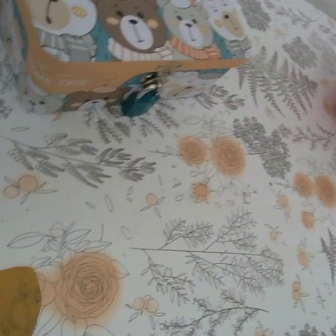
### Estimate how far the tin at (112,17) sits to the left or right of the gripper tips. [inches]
Close to 2.2 inches left.

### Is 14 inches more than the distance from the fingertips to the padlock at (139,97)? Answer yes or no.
yes

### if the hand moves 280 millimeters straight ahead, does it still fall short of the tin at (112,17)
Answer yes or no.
no

